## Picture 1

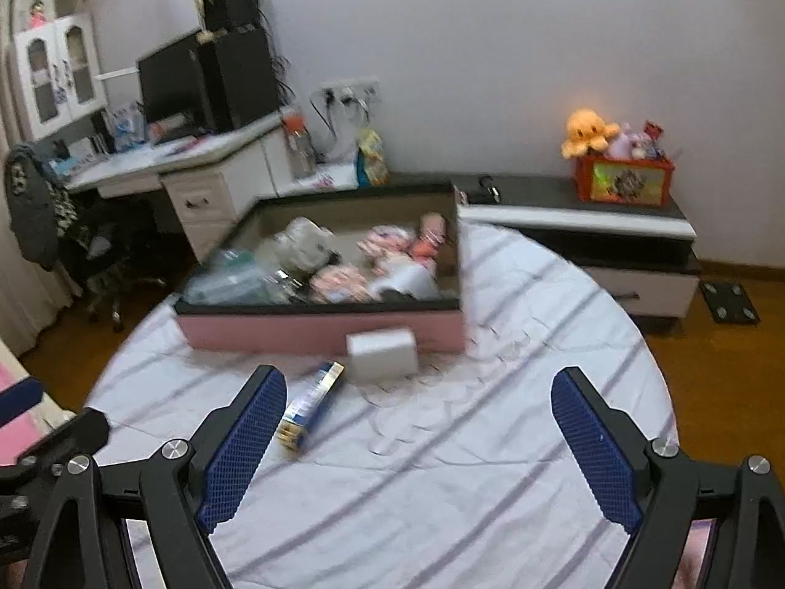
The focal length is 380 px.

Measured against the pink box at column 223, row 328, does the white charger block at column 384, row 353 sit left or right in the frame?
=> right
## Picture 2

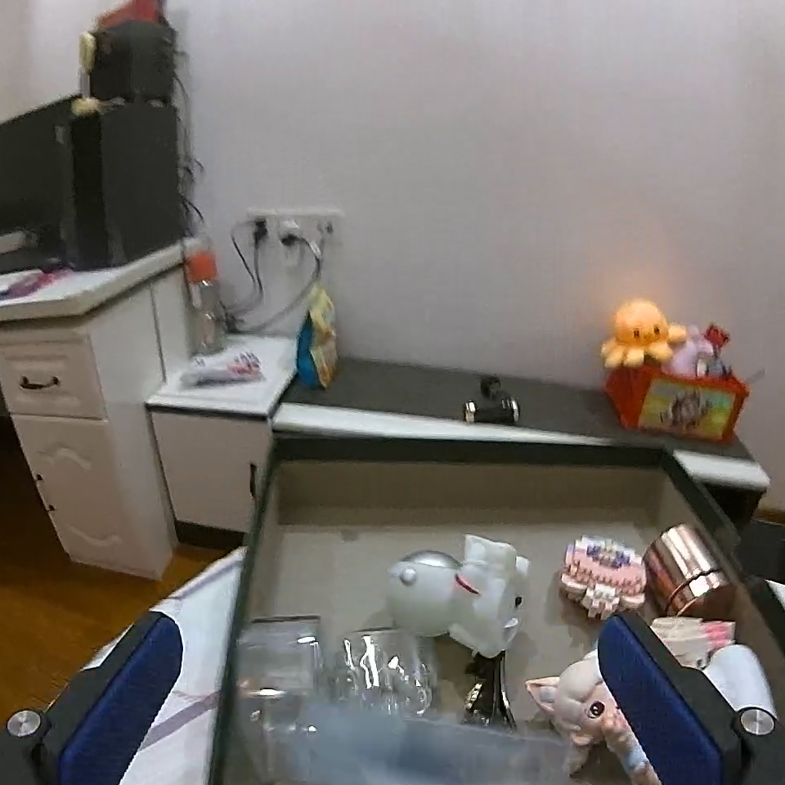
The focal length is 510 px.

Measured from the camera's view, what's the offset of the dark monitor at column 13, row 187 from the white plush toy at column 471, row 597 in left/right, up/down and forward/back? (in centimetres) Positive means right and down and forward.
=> (-106.5, -83.4, 73.1)
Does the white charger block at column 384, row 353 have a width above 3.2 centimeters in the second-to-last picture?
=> Yes
